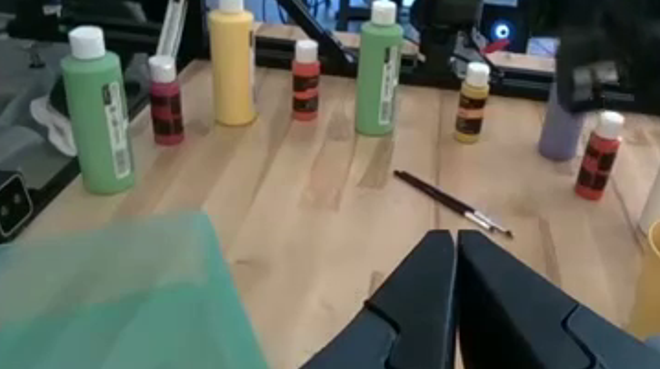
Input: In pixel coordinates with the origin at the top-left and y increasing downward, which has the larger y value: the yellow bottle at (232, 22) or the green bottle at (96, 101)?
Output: The green bottle.
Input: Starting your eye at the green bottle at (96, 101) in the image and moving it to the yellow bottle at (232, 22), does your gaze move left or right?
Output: Right.
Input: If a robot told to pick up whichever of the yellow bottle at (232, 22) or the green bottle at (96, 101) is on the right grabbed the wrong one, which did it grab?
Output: The green bottle.
